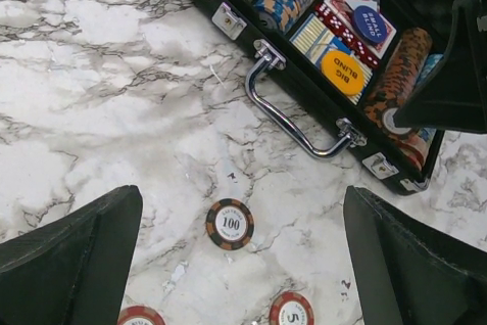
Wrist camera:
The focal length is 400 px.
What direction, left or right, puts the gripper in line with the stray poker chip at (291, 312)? right
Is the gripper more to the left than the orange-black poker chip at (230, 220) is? no
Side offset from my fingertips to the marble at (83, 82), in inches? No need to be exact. left: 5in
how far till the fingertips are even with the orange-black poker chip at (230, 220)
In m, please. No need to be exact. ~0.07m
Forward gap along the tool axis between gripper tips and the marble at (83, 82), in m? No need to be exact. ~0.14m
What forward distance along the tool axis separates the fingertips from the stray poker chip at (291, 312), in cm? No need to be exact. ~2cm
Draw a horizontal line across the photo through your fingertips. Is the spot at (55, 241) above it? no
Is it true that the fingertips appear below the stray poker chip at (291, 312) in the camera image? no
